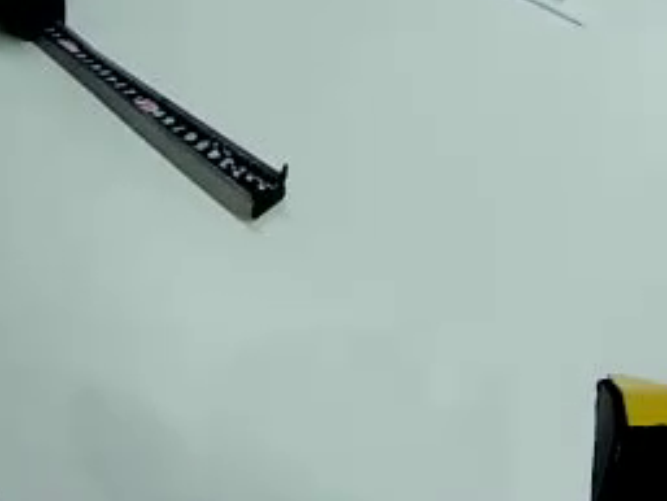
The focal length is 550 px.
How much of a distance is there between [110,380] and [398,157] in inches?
8.14

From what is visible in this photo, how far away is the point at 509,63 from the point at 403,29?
93 mm

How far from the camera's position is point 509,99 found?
38.6 cm

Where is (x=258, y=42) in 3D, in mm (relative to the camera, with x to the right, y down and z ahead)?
(-54, -152, 382)

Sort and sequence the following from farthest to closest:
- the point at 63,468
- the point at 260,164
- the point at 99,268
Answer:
the point at 260,164
the point at 99,268
the point at 63,468

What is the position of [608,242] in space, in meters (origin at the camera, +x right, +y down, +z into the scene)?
(0.171, 0.003, 0.314)

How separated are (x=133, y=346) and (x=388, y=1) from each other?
1.210ft

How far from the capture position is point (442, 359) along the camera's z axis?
0.253m

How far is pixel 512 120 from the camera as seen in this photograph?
0.370 m

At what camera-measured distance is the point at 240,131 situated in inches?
12.67

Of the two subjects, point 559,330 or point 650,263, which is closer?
point 559,330

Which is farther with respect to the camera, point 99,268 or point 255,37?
point 255,37

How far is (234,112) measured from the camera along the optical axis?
0.331 metres

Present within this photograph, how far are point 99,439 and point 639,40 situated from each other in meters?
0.590

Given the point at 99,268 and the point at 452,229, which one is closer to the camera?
the point at 99,268

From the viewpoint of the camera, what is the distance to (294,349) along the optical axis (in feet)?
0.806

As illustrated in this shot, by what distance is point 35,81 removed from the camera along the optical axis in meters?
0.323

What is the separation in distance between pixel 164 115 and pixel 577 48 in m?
0.378

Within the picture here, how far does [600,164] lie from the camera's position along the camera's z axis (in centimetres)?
35.7

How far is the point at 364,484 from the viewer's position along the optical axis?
8.41 inches

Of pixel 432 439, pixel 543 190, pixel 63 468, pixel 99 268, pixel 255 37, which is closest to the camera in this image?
pixel 63 468

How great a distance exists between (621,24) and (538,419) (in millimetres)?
466

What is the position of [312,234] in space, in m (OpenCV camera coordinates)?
(-0.011, -0.008, 0.284)
